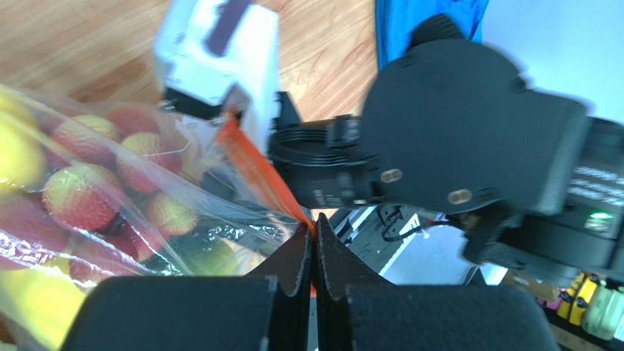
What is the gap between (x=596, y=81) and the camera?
54.1 centimetres

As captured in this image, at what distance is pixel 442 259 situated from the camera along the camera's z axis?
2.106ft

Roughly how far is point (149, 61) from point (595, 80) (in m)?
0.69

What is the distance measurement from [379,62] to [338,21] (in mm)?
82

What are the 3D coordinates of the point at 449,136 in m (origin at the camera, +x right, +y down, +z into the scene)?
(0.040, -0.013, 0.096)

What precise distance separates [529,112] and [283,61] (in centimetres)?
28.4

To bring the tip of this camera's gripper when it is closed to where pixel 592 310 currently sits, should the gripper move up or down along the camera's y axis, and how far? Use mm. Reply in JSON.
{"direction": "down", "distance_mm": 1297}

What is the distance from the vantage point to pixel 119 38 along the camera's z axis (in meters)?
0.24

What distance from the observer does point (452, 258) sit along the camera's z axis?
2.194 feet

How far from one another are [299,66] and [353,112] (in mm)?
99

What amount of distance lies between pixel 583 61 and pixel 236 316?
71.3cm

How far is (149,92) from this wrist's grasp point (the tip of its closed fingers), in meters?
0.20

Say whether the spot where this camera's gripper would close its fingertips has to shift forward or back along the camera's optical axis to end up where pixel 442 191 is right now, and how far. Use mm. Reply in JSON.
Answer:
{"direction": "back", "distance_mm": 53}

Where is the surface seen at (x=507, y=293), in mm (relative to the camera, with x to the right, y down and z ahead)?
(20, 12, 33)

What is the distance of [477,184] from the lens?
94 millimetres

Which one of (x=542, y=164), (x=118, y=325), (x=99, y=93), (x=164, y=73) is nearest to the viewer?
(x=118, y=325)

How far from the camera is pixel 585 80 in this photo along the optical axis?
549 millimetres

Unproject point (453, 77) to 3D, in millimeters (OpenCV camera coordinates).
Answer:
(42, -31, 96)

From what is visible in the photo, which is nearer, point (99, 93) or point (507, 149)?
point (507, 149)

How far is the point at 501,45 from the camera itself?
600 millimetres

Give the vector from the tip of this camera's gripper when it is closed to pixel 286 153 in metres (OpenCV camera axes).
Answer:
(-0.016, -0.033, 0.028)

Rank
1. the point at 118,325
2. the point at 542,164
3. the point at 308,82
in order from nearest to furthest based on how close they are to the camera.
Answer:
1. the point at 118,325
2. the point at 542,164
3. the point at 308,82

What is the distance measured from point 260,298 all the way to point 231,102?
110 mm

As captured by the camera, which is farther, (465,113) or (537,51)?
(537,51)

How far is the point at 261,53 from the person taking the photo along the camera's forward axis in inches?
4.81

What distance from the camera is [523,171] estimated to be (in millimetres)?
90

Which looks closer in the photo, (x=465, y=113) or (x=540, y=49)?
(x=465, y=113)
